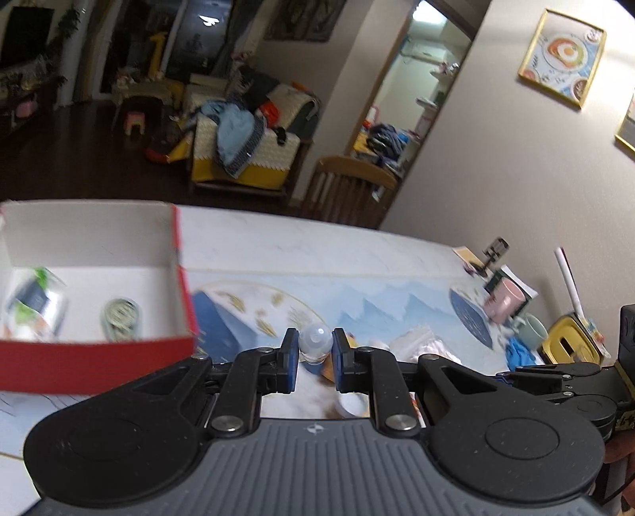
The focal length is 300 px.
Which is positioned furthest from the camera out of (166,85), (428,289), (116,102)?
(166,85)

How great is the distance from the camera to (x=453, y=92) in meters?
1.039

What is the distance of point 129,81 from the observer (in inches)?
96.69

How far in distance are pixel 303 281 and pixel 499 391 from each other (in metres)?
0.458

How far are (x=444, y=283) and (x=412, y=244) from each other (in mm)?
159

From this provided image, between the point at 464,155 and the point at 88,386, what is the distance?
129.4 cm

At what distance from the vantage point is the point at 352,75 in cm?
181.6

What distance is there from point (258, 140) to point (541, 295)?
1725 millimetres

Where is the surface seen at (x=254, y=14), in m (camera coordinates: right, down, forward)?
(-0.894, -3.761, 3.233)

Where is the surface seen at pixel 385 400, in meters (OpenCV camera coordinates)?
(0.018, 0.035, 0.070)

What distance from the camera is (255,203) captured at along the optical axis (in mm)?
2163

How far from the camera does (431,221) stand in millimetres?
1191

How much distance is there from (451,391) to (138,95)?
343.4cm

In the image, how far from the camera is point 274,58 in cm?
292.9

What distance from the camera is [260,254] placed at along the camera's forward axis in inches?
20.86

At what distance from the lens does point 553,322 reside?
71.1 cm

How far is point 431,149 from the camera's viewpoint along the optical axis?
118.0 cm

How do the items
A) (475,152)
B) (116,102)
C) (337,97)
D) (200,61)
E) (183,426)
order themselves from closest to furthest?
(183,426)
(475,152)
(337,97)
(116,102)
(200,61)

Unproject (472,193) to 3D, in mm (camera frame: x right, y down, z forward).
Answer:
(612, -274, 1009)

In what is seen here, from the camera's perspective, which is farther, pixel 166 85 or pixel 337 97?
pixel 166 85

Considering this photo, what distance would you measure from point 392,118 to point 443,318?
4.270 m

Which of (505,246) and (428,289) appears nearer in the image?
(428,289)

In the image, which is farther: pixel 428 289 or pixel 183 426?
pixel 428 289
